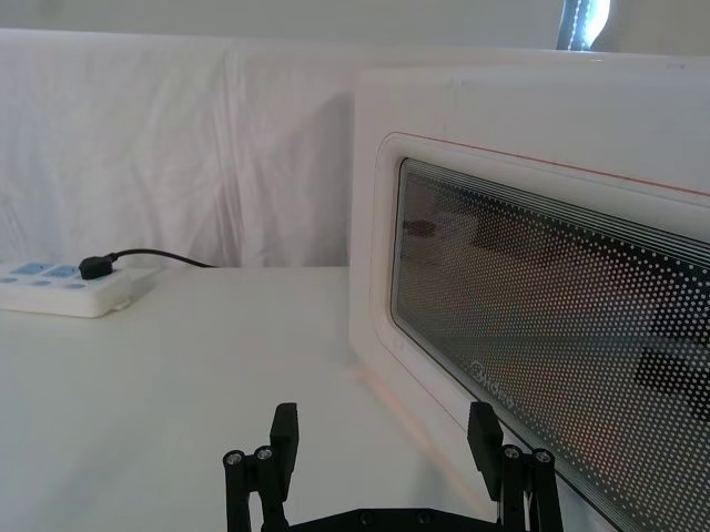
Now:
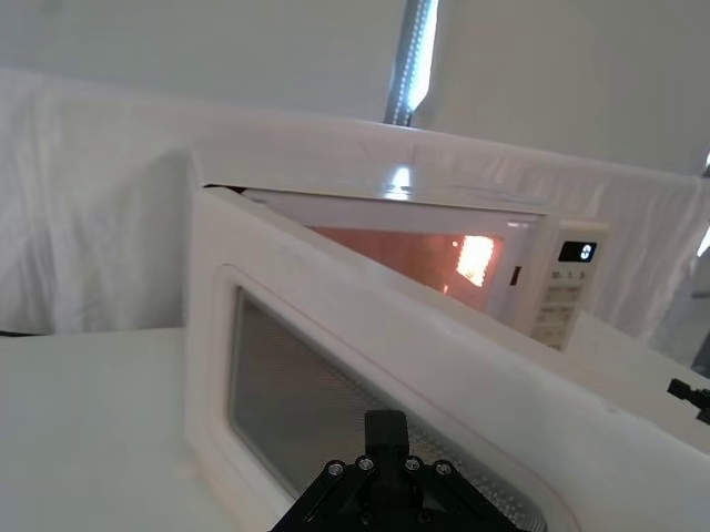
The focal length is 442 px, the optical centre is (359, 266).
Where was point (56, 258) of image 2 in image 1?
[242, 203]
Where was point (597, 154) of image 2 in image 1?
out of view
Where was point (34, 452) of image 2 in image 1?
[225, 344]
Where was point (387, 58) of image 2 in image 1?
out of view
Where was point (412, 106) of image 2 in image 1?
[588, 40]
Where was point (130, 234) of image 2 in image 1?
[301, 179]
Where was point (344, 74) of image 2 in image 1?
[507, 14]
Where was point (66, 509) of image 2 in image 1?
[248, 385]
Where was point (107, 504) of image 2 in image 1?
[281, 387]
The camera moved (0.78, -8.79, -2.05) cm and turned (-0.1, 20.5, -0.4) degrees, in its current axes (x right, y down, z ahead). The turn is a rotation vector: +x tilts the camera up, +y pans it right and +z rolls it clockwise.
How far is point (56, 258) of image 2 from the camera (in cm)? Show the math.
Match in image 1: (242, 203)
Lens distortion: small
Without the rotation = (242, 203) rotated by (0.1, -20.5, 0.4) degrees = (46, 189)
Shift in y = 189 - 258 = -69 px
Pixels from centre = 189 - 266 = -77 px
Depth = (focal length * move down - pixels from centre * move ahead) / shift = (442 * (-8.79) - (-77) * (-2.05)) / (-69) = (-3885.18 - 157.85) / (-69) = -4043.03 / (-69) = 58.6 cm
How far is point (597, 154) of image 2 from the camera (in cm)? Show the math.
Match in image 1: out of view, so can't triangulate
Depth: about 120.9 cm
